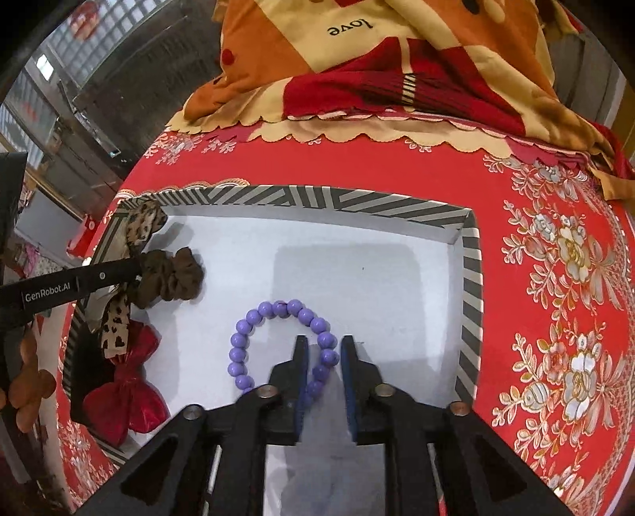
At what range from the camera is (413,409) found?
64mm

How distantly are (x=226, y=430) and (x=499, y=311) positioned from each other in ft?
0.516

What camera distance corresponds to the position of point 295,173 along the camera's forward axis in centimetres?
19.6

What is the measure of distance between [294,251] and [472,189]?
0.148 metres

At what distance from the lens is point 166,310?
0.168 m

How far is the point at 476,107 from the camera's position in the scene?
0.172 m

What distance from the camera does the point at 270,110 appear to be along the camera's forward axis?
227mm

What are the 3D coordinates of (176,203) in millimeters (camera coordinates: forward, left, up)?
(185, 129, 70)

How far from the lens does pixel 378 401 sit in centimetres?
7.0

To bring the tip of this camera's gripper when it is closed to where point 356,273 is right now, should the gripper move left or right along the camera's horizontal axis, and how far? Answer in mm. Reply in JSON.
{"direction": "right", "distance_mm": 21}

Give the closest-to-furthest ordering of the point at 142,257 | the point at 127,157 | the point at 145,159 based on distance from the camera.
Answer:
the point at 142,257 < the point at 145,159 < the point at 127,157

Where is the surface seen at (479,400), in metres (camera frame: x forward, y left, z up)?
(0.108, -0.093, -0.069)

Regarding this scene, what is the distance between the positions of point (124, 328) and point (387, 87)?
326 millimetres

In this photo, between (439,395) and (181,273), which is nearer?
(439,395)

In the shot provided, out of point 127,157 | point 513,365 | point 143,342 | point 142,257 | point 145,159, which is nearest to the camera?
point 513,365

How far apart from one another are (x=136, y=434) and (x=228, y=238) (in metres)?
0.189

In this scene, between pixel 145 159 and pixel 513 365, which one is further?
pixel 145 159

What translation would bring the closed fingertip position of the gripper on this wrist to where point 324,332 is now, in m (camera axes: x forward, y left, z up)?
(0.004, -0.001, 0.009)

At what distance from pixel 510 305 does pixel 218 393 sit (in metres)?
0.198

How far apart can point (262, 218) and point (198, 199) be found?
58mm

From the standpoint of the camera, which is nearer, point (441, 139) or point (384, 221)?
point (384, 221)

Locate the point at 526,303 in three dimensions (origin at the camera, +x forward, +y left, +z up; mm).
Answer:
(120, -138, -15)

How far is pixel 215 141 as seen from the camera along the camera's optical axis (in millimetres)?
252

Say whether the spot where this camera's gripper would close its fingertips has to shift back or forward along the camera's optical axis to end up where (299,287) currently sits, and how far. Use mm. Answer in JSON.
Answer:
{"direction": "forward", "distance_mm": 22}

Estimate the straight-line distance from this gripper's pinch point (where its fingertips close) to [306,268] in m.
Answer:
0.053

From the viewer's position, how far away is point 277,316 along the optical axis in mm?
147

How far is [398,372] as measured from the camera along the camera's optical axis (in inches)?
4.79
